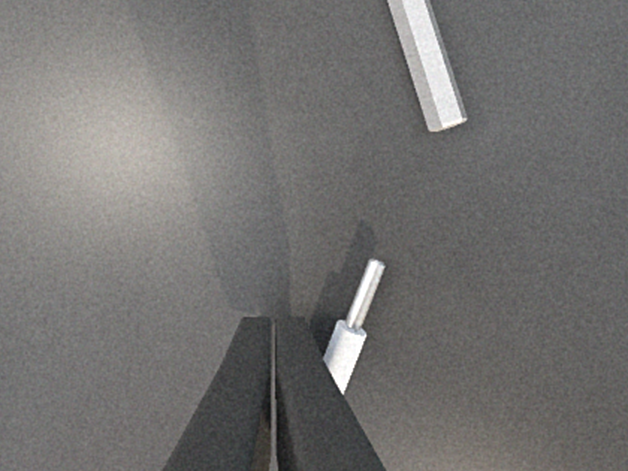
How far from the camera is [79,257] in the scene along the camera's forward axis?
110 millimetres

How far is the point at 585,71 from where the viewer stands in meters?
0.091

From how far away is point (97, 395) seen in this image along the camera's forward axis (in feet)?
0.373

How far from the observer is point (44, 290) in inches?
4.41

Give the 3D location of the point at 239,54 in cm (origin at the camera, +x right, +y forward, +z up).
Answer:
(-2.0, 9.8, 4.8)

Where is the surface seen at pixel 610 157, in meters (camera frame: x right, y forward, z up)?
(0.065, 0.093, 0.018)

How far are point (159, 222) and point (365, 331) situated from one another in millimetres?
63

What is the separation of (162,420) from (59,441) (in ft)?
0.117

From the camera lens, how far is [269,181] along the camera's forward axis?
0.101 metres

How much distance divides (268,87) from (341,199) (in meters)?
0.035

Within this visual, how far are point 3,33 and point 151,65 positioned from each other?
0.167 ft

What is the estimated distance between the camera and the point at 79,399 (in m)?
0.114

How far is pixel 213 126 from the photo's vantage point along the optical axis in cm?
10.1

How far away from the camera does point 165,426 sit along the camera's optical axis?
11.2 centimetres
